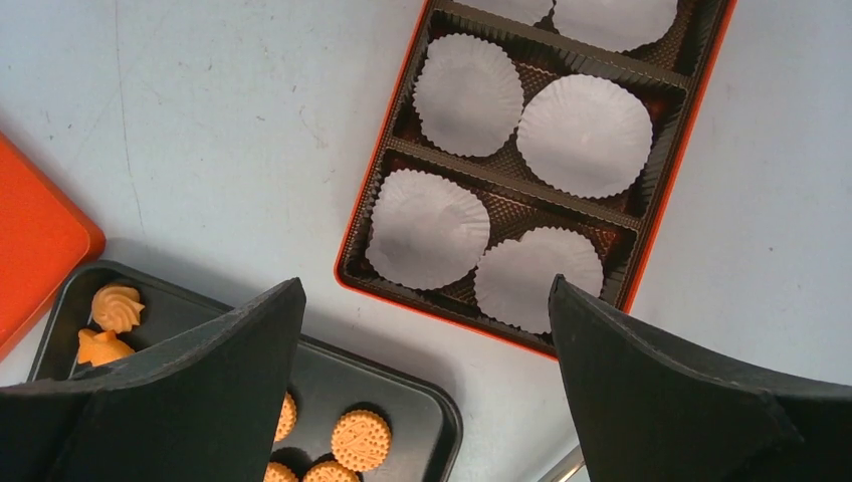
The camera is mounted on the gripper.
Operator: Which vertical rule-of-thirds line is the orange lid nearer to: right or left?
Options: right | left
Robot: left
Operator: Is it wrong to say the swirl cookie seen at (117, 306) isn't to the left of the orange cookie seen at (362, 431)?
Options: yes | no
Robot: yes
Operator: Suppose the planner flips the frame vertically. Which side, right or left, holds the orange lid?
Options: left | right
Robot: left
Operator: If the robot must leave behind whichever item appears nearer the bottom of the photo, which of the swirl cookie seen at (117, 306) or the orange cookie seen at (362, 431) does it take?
Options: the orange cookie | the swirl cookie
Robot: the swirl cookie
